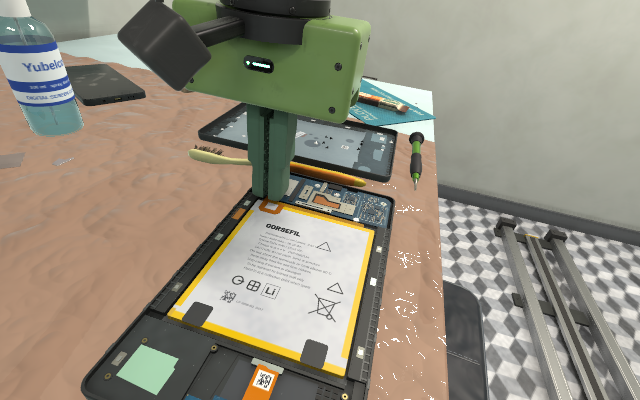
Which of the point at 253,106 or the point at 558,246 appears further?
the point at 558,246

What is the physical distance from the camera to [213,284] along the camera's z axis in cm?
18.4

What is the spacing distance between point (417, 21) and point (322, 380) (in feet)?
4.90

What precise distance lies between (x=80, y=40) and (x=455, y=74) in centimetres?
134.3

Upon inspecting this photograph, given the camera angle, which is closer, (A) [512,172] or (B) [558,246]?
(B) [558,246]

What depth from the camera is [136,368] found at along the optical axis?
0.14m

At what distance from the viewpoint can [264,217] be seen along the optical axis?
9.39 inches

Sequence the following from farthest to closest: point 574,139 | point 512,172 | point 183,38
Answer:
point 512,172
point 574,139
point 183,38

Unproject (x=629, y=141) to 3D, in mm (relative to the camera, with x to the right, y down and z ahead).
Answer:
(1332, -252, 1338)

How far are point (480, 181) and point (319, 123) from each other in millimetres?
1465

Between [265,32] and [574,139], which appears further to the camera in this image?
[574,139]

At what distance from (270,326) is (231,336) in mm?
20

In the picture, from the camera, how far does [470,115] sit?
1.46m

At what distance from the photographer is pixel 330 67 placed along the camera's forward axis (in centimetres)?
17.2

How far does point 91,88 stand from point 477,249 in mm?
1468

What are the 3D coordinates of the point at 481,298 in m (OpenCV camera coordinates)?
(0.613, 0.374, 1.179)

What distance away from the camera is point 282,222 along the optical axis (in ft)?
0.78

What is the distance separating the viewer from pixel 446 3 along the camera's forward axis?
1253 millimetres

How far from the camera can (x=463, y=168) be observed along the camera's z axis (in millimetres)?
1602

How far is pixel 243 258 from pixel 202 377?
0.07 meters

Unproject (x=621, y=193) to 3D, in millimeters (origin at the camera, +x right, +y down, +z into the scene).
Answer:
(1416, -31, 1460)

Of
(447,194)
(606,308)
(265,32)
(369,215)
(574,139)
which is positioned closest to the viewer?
(265,32)

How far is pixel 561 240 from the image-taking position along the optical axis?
1465 mm
